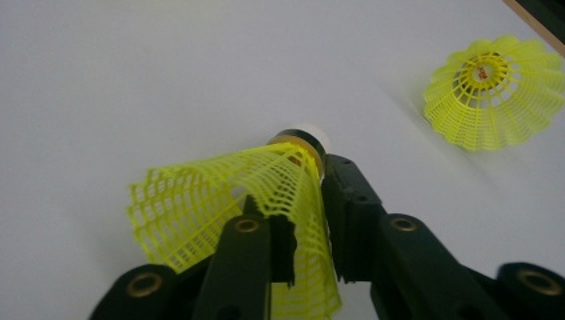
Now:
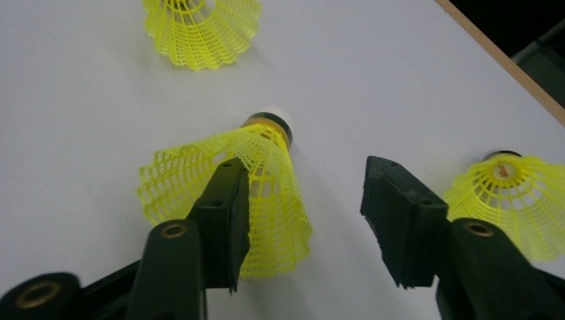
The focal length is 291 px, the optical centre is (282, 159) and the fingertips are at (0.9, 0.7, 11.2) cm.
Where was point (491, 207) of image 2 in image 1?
[470, 107]
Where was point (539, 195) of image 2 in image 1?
[515, 88]
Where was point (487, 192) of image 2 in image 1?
[466, 95]
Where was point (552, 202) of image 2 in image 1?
[527, 90]
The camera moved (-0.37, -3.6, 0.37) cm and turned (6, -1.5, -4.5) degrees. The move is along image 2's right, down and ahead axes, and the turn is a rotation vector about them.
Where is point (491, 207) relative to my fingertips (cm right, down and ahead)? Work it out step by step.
Same point in image 1: (470, 107)
Lens distortion: small
With the camera's turn undone = (470, 107) rotated by (-6, 1.5, 4.5) degrees = (481, 153)
Parallax in y = 153 - 207 = -54 px
Pixels from centre = 153 - 159 = -6 px
Depth = (focal length · move down - pixels from centre · move ahead) / parallax = (291 · (-3.6) - (-6) · 0.37) / (-54) = (-1047.6 - (-2.22)) / (-54) = -1045.38 / (-54) = 19.4 cm
Right of the camera ≈ 14.1 cm
Down from the camera ≈ 3.2 cm
From the fingertips = (right, down, depth) - fingertips = (14.1, 3.2, 19.4) - (0.9, 0.7, 11.2) = (13.2, 2.5, 8.2) cm
Between the fingers? no
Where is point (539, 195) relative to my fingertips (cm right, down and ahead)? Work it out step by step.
Same point in image 1: (515, 88)
Lens distortion: small
With the camera's turn undone = (515, 88) rotated by (-6, 1.5, 4.5) degrees = (527, 137)
Parallax in y = 137 - 195 = -58 px
Pixels from centre = 137 - 159 = -22 px
Depth = (focal length · move down - pixels from centre · move ahead) / parallax = (291 · (-3.6) - (-22) · 0.37) / (-58) = (-1047.6 - (-8.14)) / (-58) = -1039.46 / (-58) = 17.9 cm
Right of the camera ≈ 16.0 cm
Down from the camera ≈ 2.2 cm
From the fingertips = (right, down, depth) - fingertips = (16.0, 2.2, 17.9) - (0.9, 0.7, 11.2) = (15.1, 1.5, 6.7) cm
Between the fingers? no
